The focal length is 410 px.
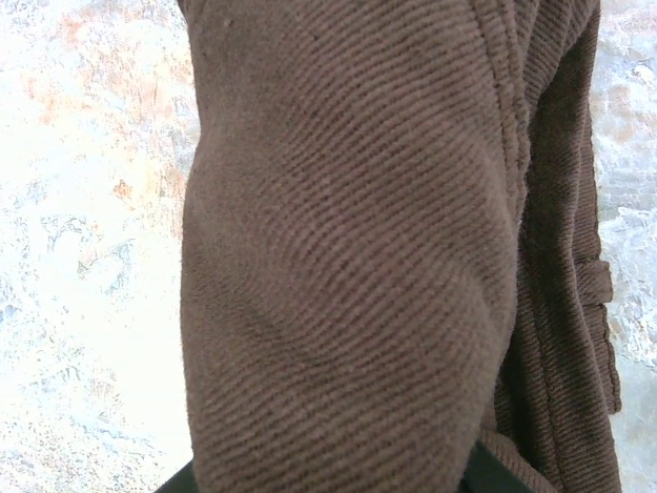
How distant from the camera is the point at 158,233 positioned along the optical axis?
163 mm

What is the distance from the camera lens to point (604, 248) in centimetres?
14.0

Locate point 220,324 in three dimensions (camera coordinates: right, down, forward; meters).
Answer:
(-0.016, 0.012, 0.062)

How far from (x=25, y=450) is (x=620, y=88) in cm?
25.9

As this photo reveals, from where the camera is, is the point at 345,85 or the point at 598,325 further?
the point at 598,325

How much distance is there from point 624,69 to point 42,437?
25.7 cm

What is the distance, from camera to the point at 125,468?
0.15m

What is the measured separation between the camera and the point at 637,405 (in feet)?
0.43

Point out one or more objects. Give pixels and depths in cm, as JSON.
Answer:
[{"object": "ribbed brown fabric", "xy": [340, 258], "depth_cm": 5.3}]

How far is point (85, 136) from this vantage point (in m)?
0.17

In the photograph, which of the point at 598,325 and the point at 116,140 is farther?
the point at 116,140

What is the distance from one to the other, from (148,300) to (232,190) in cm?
11.4

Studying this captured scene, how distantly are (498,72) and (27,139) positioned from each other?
197 millimetres

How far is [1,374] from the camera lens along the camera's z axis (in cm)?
16.3

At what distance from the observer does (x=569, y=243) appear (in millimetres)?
123

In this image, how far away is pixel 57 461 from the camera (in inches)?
6.10

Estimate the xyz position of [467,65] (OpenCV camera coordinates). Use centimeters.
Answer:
(1.9, -2.4, 5.5)
